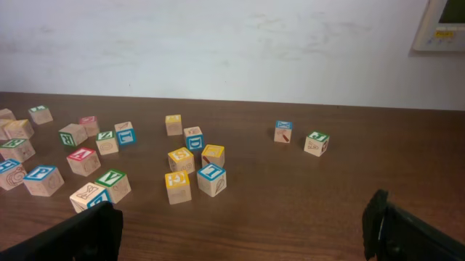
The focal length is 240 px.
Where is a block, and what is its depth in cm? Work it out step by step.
Pixel: (44, 181)
Edges: (34, 169), (53, 192)
Size in the image = sqrt((53 - 34)^2 + (192 - 169)^2) = 30 px
Real size: about 4.4 cm
Depth = focal length * real size / size in the image = 240 * 4.4 / 30 = 35.2 cm
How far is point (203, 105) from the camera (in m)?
0.609
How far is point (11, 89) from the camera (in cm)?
69.2
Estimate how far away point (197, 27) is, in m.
0.548
